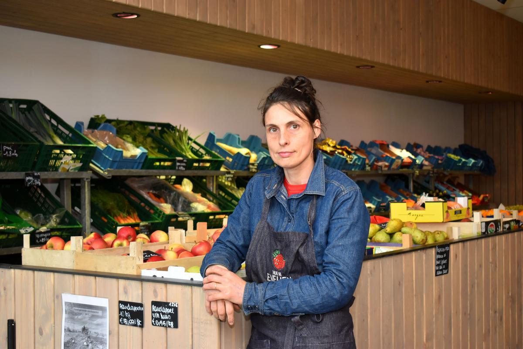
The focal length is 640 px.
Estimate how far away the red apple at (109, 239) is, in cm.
347.7
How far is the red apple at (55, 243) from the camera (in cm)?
322.1
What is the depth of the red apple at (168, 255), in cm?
295.7
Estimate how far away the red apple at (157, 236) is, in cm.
360.4
